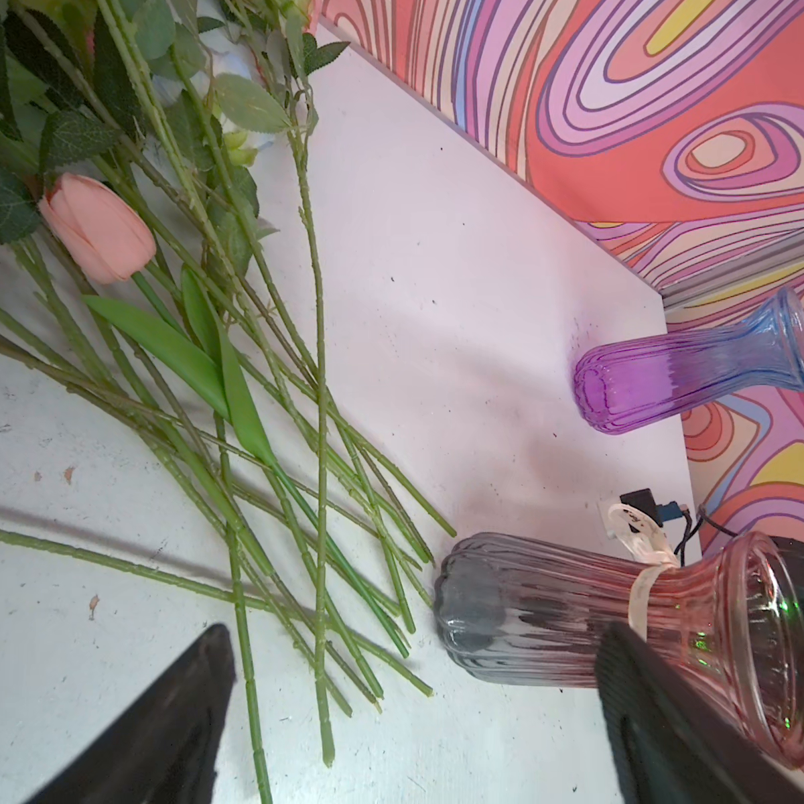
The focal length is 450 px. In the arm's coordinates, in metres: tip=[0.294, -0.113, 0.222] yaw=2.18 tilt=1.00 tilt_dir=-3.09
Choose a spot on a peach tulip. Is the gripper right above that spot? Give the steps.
Peach tulip: at (101, 230)
Going straight down, the gripper lands at: (166, 597)
Offset right in the image ≈ -0.067 m
Offset up in the image ≈ 0.145 m
Image right, in the arm's axes = (cos(yaw), sin(yaw)) = (cos(2.18), sin(2.18)) = (-0.572, 0.820)
Image up, in the arm's axes = (-sin(yaw), cos(yaw)) = (-0.820, -0.572)
Move = offset right × image right + offset up × image up = -0.067 × (-0.572, 0.820) + 0.145 × (-0.820, -0.572) = (-0.081, -0.138) m
New position = tip + move = (0.294, -0.113) + (-0.081, -0.138) = (0.213, -0.251) m
Length of the move = √((-0.081)² + (-0.138)²) = 0.160 m
Lined up (within 0.02 m)? 0.160 ≥ 0.02, so no
